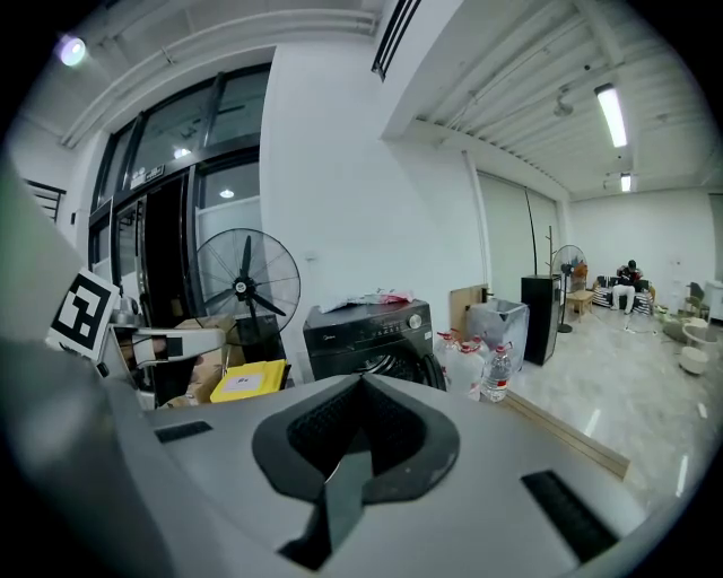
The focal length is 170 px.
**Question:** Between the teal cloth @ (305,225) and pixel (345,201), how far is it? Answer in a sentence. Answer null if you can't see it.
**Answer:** null

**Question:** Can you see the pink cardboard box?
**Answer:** no

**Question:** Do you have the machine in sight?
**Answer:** yes

